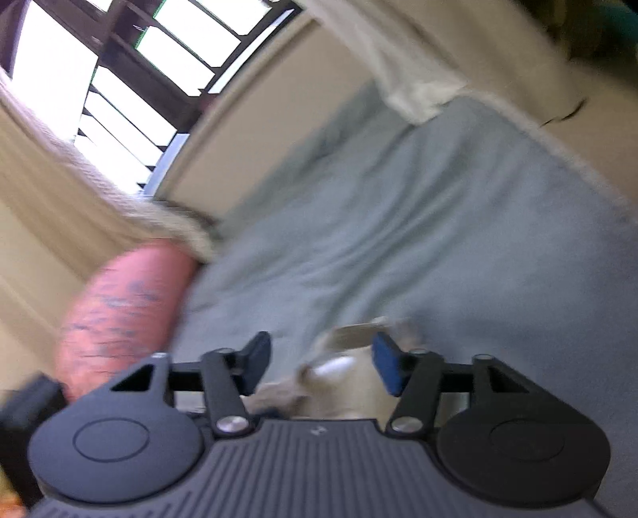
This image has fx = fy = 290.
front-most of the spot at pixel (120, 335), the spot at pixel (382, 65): the spot at pixel (382, 65)
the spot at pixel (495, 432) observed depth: 4.9 cm
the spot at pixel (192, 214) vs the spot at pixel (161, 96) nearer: the spot at pixel (161, 96)
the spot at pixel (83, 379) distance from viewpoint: 59.4 cm
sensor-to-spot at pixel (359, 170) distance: 47.7 cm
